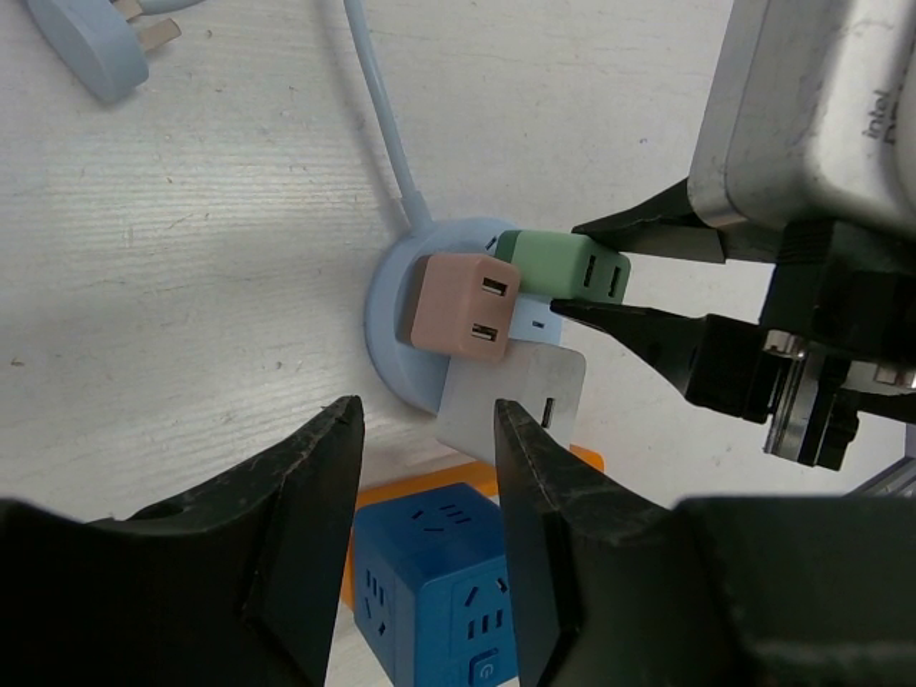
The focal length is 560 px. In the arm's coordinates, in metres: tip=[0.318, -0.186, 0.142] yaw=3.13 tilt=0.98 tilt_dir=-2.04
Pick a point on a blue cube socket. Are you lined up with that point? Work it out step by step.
Blue cube socket: pixel (434, 608)
Going straight down, the gripper lands at: (284, 374)
Offset right in the picture ≈ 0.024 m
Offset up in the picture ≈ -0.076 m
Picture right, in the arm's axes = (cos(yaw), sin(yaw)) = (cos(3.13), sin(3.13)) = (-1.000, 0.012)
Picture up, in the arm's axes = (-sin(yaw), cos(yaw)) = (-0.012, -1.000)
Move = offset right × picture right + offset up × picture up = 0.024 × (-1.000, 0.012) + (-0.076) × (-0.012, -1.000) = (-0.023, 0.076) m
Goal = tip + move = (0.318, -0.186) + (-0.023, 0.076) = (0.295, -0.110) m
Distance to move = √((-0.023)² + 0.076²) = 0.079 m
Lined up (within 0.02 m)? 0.079 ≥ 0.02, so no
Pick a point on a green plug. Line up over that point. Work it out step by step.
Green plug: pixel (564, 265)
Going straight down, the gripper lands at: (284, 374)
Offset right in the picture ≈ 0.080 m
Offset up in the picture ≈ 0.046 m
Picture right, in the arm's axes = (cos(yaw), sin(yaw)) = (cos(3.13), sin(3.13)) = (-1.000, 0.012)
Picture up, in the arm's axes = (-sin(yaw), cos(yaw)) = (-0.012, -1.000)
Move = offset right × picture right + offset up × picture up = 0.080 × (-1.000, 0.012) + 0.046 × (-0.012, -1.000) = (-0.081, -0.045) m
Goal = tip + move = (0.318, -0.186) + (-0.081, -0.045) = (0.237, -0.231) m
Distance to move = √((-0.081)² + (-0.045)²) = 0.093 m
Lined up before moving (within 0.02 m)? 0.093 ≥ 0.02, so no
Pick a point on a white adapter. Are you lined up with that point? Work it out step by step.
White adapter: pixel (538, 375)
Going straight down, the gripper lands at: (284, 374)
Offset right in the picture ≈ 0.074 m
Offset up in the picture ≈ 0.003 m
Picture right, in the arm's axes = (cos(yaw), sin(yaw)) = (cos(3.13), sin(3.13)) = (-1.000, 0.012)
Picture up, in the arm's axes = (-sin(yaw), cos(yaw)) = (-0.012, -1.000)
Move = offset right × picture right + offset up × picture up = 0.074 × (-1.000, 0.012) + 0.003 × (-0.012, -1.000) = (-0.074, -0.002) m
Goal = tip + move = (0.318, -0.186) + (-0.074, -0.002) = (0.244, -0.188) m
Distance to move = √((-0.074)² + (-0.002)²) = 0.074 m
Lined up (within 0.02 m)? 0.074 ≥ 0.02, so no
